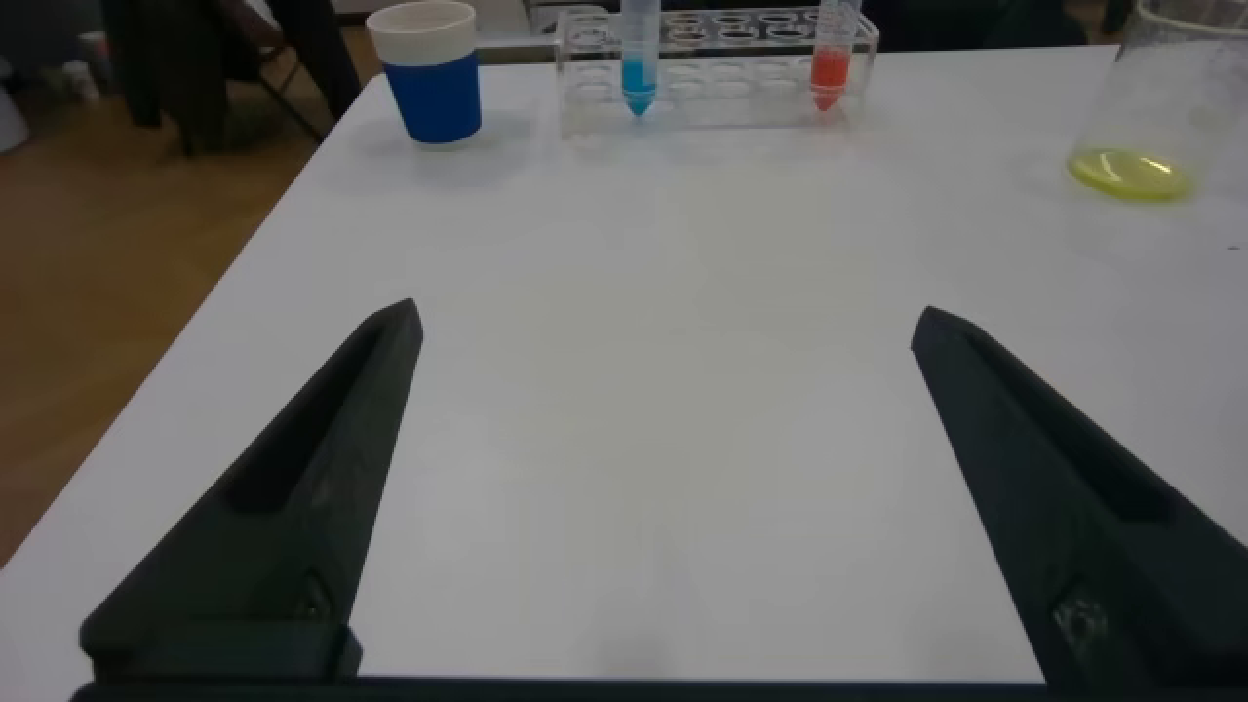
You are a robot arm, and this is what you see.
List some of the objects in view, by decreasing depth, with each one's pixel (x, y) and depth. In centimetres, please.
clear test tube rack: [716, 67]; 52.2 cm
test tube: [821, 59]; 47.5 cm
test tube: [634, 57]; 46.6 cm
blue and white cup: [426, 49]; 43.0 cm
clear beaker: [1174, 92]; 36.4 cm

